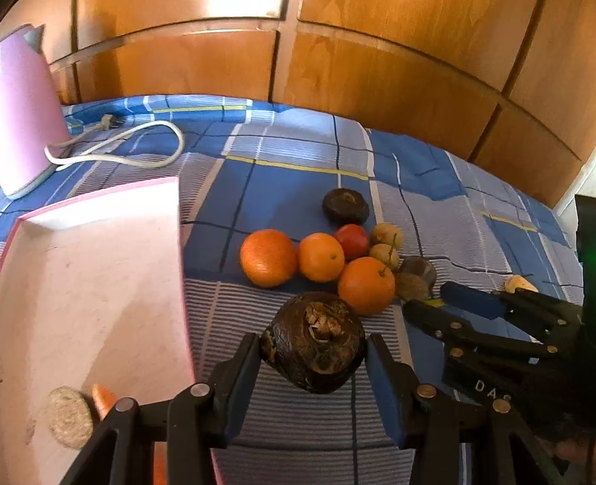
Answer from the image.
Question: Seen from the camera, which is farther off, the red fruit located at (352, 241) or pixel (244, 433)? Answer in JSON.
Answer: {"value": "red fruit located at (352, 241)"}

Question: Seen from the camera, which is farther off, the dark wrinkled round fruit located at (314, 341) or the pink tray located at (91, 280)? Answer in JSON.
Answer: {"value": "pink tray"}

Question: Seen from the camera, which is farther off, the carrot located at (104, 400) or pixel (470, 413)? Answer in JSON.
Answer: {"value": "carrot located at (104, 400)"}

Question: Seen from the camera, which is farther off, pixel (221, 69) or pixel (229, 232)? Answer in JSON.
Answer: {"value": "pixel (221, 69)"}

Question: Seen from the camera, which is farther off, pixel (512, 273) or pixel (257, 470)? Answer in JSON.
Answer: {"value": "pixel (512, 273)"}

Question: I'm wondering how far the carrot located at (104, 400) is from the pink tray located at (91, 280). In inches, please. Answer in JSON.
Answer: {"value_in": 4.0}

